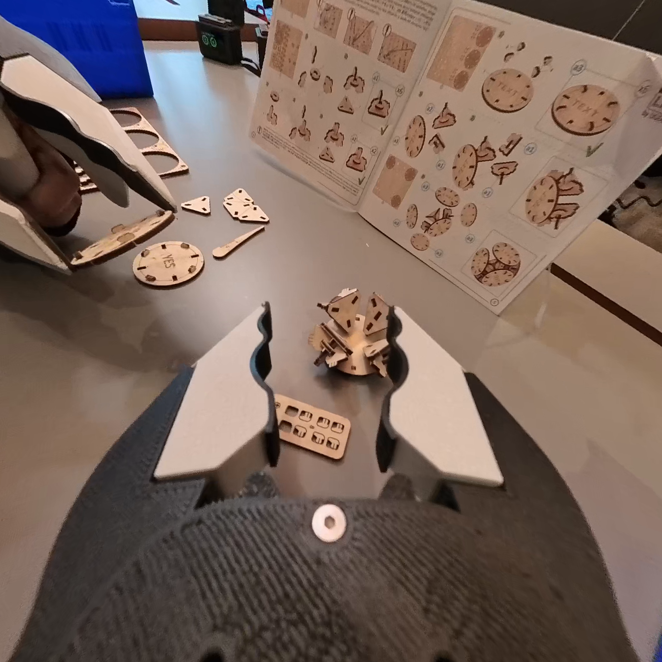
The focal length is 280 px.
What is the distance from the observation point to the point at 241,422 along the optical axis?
0.239 feet

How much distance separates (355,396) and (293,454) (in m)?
0.053

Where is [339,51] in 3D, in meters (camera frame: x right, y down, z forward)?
(0.008, -0.261, 0.259)

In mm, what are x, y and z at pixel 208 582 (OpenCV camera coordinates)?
(-19, 39, 43)

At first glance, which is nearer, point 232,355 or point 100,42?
point 232,355

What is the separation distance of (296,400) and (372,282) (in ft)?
0.424

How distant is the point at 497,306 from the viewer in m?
0.245

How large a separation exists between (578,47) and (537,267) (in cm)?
13.7

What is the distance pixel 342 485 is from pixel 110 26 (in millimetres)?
567

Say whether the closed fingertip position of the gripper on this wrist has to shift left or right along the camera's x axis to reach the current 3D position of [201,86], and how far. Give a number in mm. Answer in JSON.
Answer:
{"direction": "left", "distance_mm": 217}

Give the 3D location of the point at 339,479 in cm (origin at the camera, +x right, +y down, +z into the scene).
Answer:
(0.5, 8.3, 15.6)

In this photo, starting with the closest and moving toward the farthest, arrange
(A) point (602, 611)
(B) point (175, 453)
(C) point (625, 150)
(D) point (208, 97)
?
(A) point (602, 611) < (B) point (175, 453) < (C) point (625, 150) < (D) point (208, 97)

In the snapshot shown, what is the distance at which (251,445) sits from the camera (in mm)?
67

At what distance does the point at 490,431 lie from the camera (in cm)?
7.1

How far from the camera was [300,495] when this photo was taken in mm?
149

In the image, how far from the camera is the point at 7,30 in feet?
0.475

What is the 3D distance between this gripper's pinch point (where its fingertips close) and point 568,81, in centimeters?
21.9

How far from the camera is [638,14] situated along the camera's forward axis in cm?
16.9

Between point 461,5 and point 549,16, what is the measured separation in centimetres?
6.1

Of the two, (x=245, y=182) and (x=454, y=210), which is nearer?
(x=454, y=210)

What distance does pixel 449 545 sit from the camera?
4.7 centimetres

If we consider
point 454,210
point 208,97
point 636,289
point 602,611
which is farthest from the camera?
point 208,97

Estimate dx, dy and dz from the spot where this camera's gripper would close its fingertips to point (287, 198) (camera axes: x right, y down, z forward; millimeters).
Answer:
(-49, -133, 156)

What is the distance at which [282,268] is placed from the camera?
0.807 ft

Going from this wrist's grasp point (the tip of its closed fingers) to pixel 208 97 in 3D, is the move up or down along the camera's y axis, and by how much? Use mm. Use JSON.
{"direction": "up", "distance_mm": 358}

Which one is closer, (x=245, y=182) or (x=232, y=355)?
(x=232, y=355)

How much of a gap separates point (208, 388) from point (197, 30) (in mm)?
765
